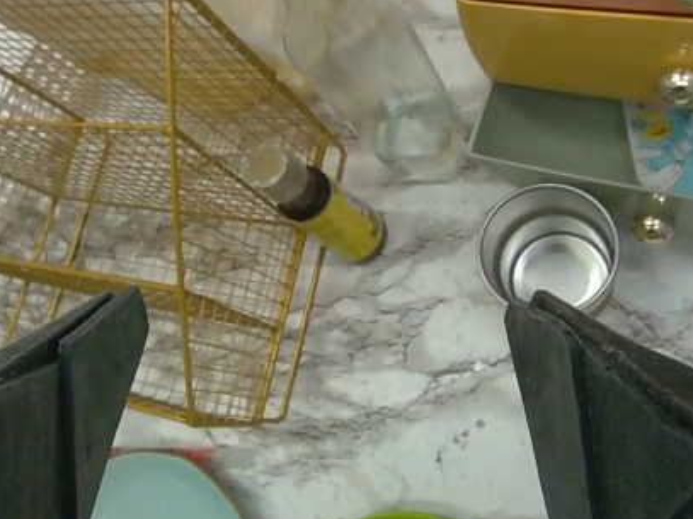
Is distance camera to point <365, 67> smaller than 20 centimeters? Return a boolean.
false
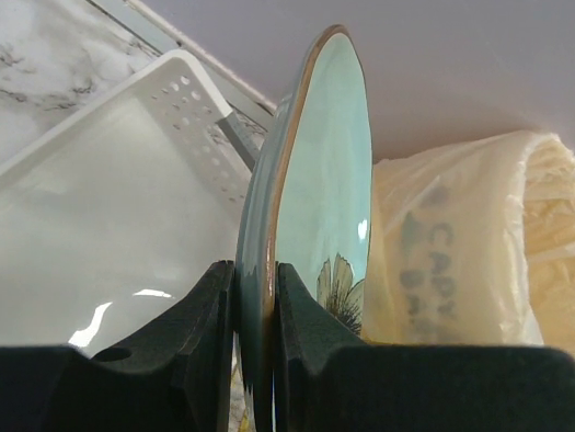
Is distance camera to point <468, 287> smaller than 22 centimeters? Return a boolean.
false
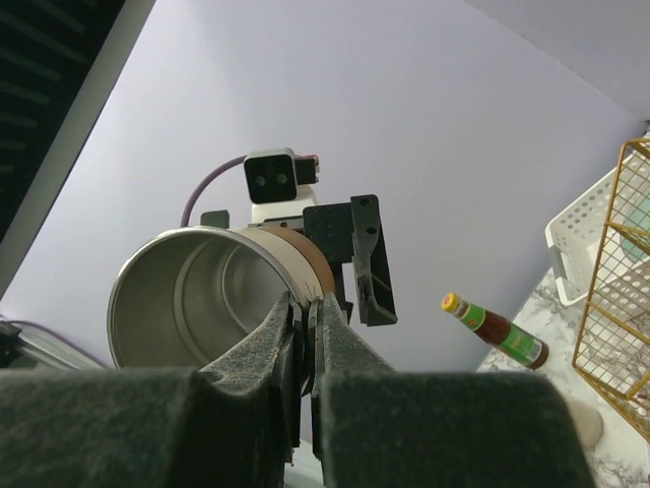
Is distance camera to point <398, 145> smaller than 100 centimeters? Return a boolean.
true
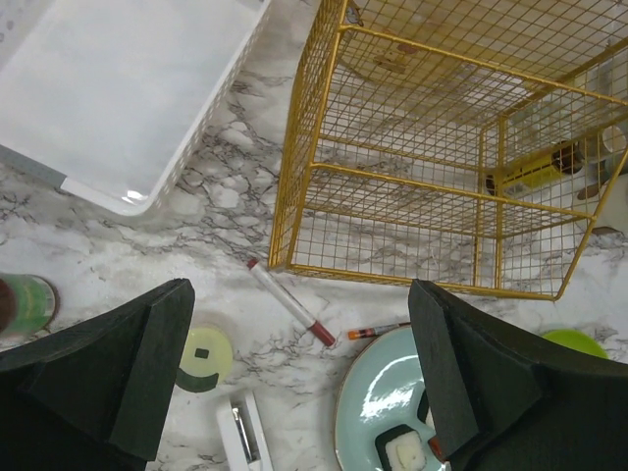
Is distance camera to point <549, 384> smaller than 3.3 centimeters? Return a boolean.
false
